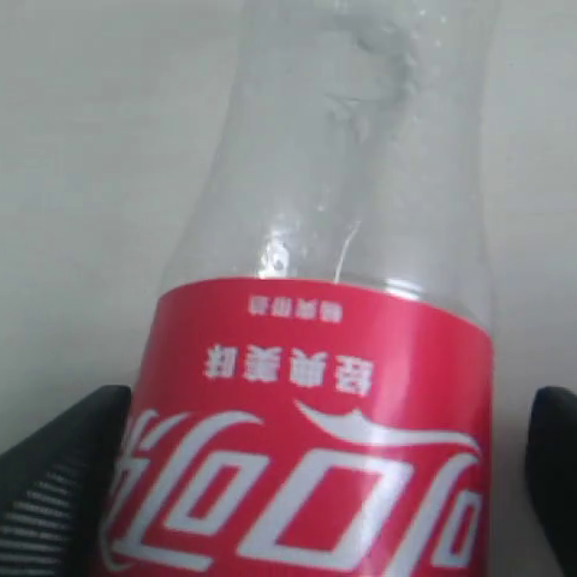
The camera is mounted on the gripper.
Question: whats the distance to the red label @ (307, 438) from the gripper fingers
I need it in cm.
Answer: 4.2 cm

